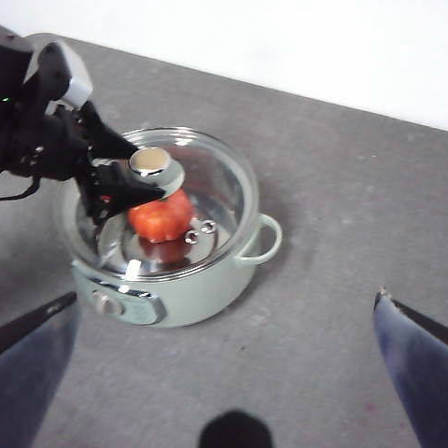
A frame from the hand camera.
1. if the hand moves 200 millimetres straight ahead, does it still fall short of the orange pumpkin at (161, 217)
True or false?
True.
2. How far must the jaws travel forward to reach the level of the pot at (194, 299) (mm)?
297 millimetres.
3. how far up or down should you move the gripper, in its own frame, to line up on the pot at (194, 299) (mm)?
Down: 181 millimetres.
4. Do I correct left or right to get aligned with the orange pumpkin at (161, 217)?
Left.
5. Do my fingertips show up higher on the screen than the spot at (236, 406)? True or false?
True.
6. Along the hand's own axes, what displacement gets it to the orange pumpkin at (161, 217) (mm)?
Left: 85 millimetres, then down: 115 millimetres, then forward: 384 millimetres.
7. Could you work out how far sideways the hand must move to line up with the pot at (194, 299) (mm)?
Left: 38 millimetres.
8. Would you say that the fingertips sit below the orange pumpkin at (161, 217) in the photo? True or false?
True.
